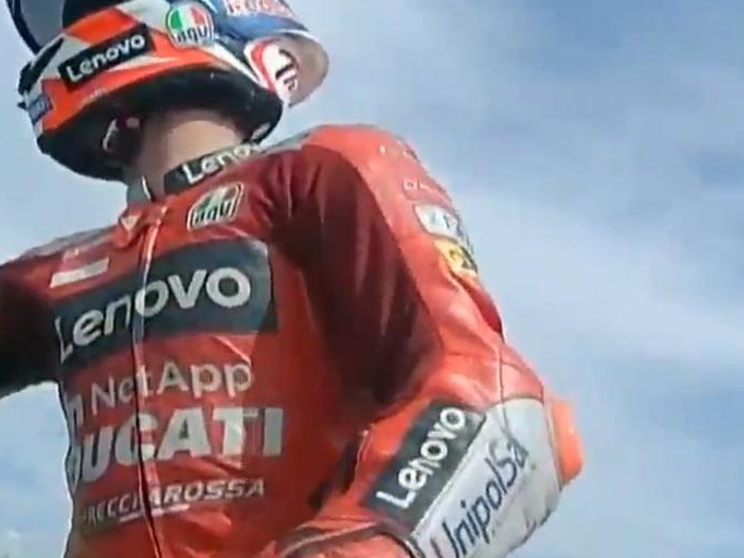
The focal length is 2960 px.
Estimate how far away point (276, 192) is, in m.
3.47
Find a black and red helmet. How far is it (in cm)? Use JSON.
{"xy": [152, 45], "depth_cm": 363.3}
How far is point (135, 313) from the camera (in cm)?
348.2
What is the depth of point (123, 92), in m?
3.63
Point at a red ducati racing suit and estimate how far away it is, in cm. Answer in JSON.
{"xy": [203, 355], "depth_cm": 336.9}
